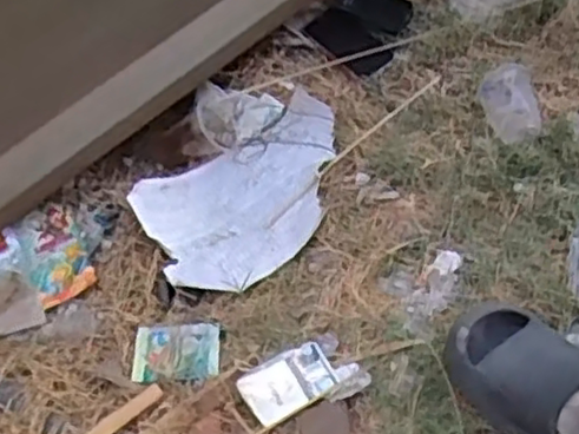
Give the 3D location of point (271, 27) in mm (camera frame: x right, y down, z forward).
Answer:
(-15, -252, 1116)

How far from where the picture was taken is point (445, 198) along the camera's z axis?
932 mm

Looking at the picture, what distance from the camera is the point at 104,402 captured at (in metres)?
0.89

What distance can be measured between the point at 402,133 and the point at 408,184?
0.08m

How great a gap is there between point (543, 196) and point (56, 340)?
1.920ft

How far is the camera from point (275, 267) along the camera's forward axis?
3.053 ft

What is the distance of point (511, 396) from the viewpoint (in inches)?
28.82

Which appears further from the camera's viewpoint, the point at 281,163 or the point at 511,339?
the point at 281,163

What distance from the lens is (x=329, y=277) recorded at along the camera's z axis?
0.92m

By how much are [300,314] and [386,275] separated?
108 mm

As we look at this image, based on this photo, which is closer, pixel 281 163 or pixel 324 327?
pixel 324 327

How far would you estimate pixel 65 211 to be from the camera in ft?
3.39

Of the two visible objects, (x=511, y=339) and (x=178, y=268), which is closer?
(x=511, y=339)

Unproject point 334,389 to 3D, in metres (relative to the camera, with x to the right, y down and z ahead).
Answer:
(0.050, 0.187, 0.839)

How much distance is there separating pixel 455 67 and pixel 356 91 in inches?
5.30

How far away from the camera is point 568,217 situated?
87.4cm

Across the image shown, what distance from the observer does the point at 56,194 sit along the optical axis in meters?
1.05

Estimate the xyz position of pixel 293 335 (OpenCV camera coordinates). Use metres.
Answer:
(0.008, 0.134, 0.889)

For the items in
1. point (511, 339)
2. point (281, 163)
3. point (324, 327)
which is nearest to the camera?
point (511, 339)

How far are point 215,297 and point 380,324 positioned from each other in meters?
0.20

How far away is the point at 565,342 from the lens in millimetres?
776

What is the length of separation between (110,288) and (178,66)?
0.991 ft

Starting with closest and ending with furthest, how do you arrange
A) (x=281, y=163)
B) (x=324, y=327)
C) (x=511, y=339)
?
(x=511, y=339), (x=324, y=327), (x=281, y=163)
